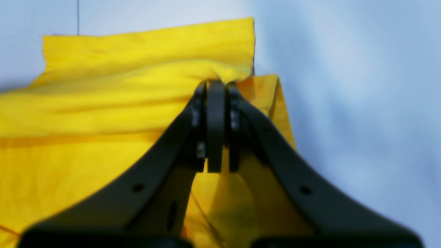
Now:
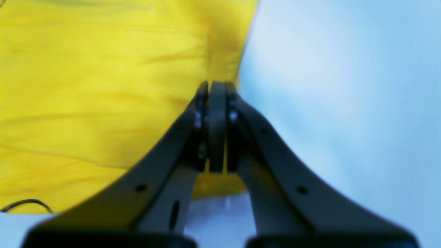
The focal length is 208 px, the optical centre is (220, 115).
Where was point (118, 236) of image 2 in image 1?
on the gripper
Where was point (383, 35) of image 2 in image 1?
[406, 104]
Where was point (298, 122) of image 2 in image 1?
hidden
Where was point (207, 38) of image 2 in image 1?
hidden
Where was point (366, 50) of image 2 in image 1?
[383, 121]
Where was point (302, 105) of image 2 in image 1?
hidden
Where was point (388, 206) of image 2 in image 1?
out of view
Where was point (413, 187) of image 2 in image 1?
out of view
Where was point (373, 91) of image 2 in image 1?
[393, 169]
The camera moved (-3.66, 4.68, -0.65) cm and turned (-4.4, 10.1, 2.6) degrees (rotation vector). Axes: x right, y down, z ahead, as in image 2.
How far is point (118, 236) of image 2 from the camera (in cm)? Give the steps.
Match in image 1: it moves with the camera, so can't triangulate
Depth by eye ≈ 3.9 cm
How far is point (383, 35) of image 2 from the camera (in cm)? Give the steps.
Match in image 1: (406, 104)
Lens distortion: small
With the camera's turn undone = (406, 104) rotated by (4.4, -10.1, -2.6) degrees = (349, 84)
Shift in y = 84 - 35 = 49 px
Pixels from centre = 84 - 115 = -31 px
Depth = (focal length × move down - pixels from centre × move ahead) / shift = (208 × 4.68 - (-31) × (-0.65)) / 49 = (973.44 - 20.15) / 49 = 953.29 / 49 = 19.5 cm
